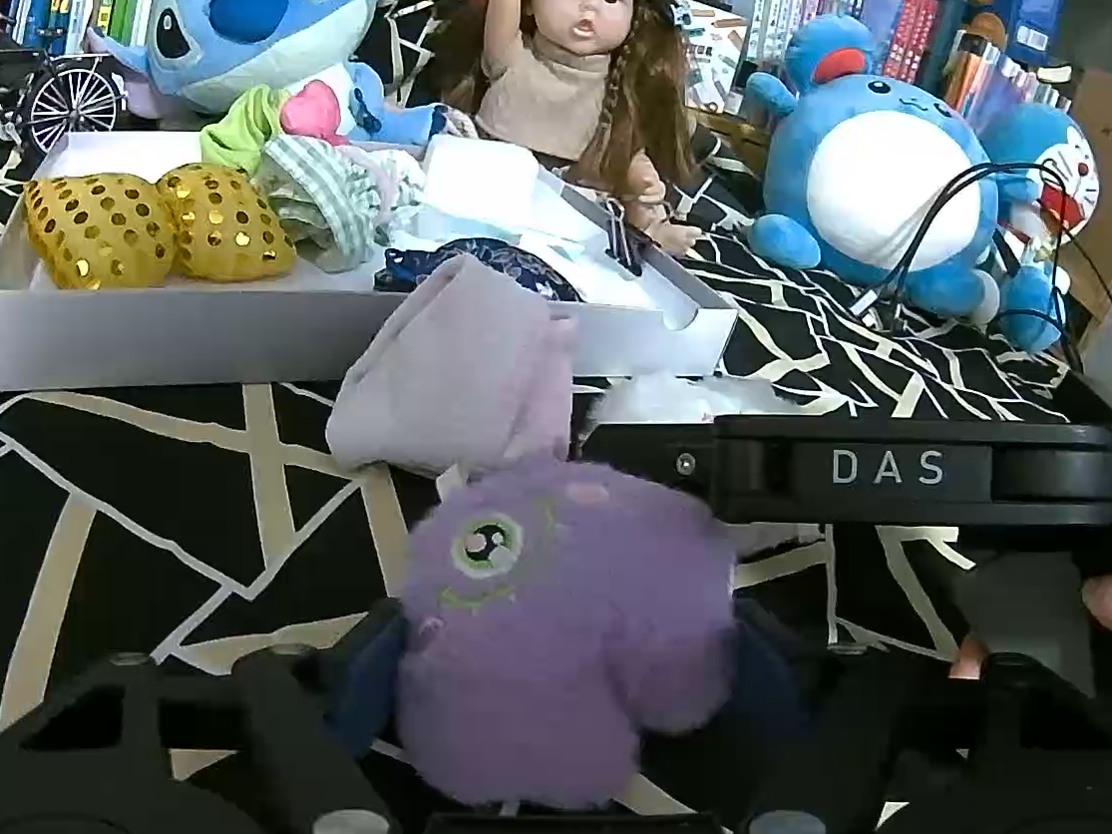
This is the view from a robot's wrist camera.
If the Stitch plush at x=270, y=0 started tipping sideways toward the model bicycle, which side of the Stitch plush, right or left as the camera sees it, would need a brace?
Left
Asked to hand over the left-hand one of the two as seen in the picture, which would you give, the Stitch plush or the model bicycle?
The model bicycle
